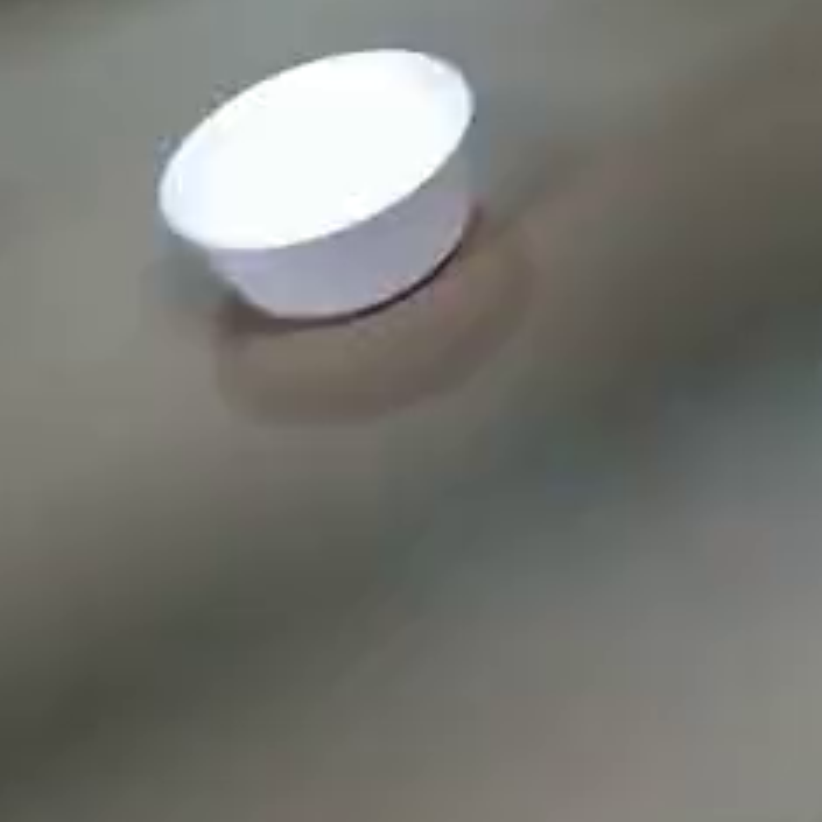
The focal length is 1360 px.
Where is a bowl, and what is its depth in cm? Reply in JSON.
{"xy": [323, 194], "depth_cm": 50.8}
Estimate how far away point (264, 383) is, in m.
0.50
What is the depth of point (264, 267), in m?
0.48
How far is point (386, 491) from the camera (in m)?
0.44
